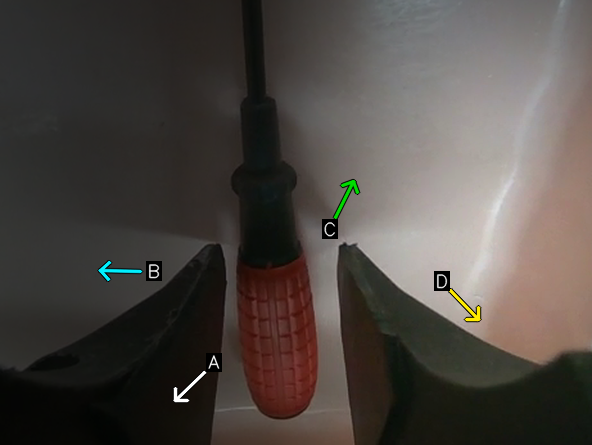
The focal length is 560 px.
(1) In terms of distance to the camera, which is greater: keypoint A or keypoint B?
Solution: keypoint B
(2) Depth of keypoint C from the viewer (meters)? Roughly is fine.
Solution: 0.14 m
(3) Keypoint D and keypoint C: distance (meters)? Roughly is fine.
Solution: 0.06 m
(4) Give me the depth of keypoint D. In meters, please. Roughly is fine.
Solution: 0.17 m
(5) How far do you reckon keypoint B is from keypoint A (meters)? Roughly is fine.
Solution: 0.08 m
